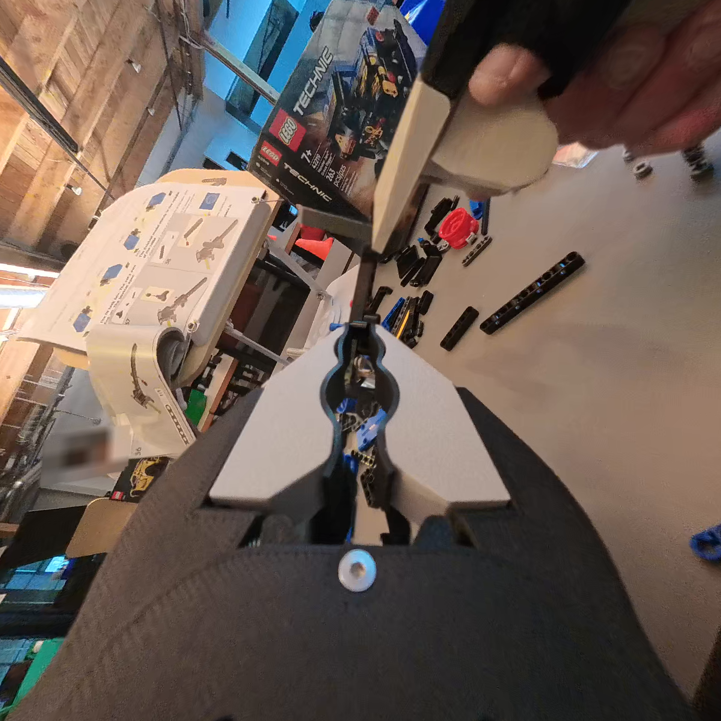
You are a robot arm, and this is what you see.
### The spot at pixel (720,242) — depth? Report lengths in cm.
13.5 cm

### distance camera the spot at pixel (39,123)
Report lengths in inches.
120.2 in

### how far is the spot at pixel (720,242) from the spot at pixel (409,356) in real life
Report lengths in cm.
15.4 cm

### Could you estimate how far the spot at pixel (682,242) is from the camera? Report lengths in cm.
14.7 cm

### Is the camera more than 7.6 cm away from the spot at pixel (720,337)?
Yes

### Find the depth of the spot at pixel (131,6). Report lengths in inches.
152.9 in

